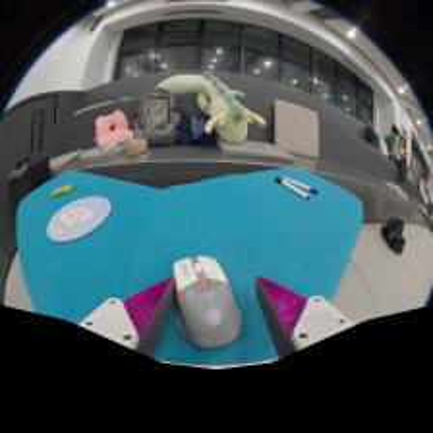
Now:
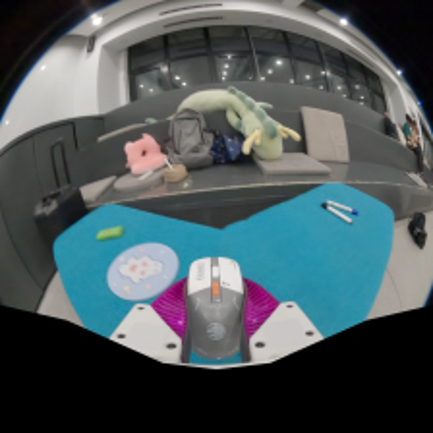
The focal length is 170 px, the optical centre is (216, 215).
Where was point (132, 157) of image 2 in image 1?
[101, 131]
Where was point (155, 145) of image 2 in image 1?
[124, 121]
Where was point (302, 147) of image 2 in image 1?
[270, 138]
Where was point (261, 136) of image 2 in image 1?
[226, 118]
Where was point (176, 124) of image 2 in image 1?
[147, 101]
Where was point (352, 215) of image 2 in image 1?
[311, 193]
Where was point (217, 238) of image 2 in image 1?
[155, 194]
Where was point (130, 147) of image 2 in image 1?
[100, 121]
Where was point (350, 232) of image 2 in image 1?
[306, 205]
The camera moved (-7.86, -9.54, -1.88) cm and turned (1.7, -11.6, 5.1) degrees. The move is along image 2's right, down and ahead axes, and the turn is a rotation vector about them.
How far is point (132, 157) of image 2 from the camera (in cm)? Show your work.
Match in image 1: (101, 131)
Lens distortion: too large to triangulate
Depth by eye ≈ 110.7 cm
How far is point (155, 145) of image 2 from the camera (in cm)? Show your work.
Match in image 1: (124, 121)
Lens distortion: too large to triangulate
Depth by eye ≈ 119.3 cm
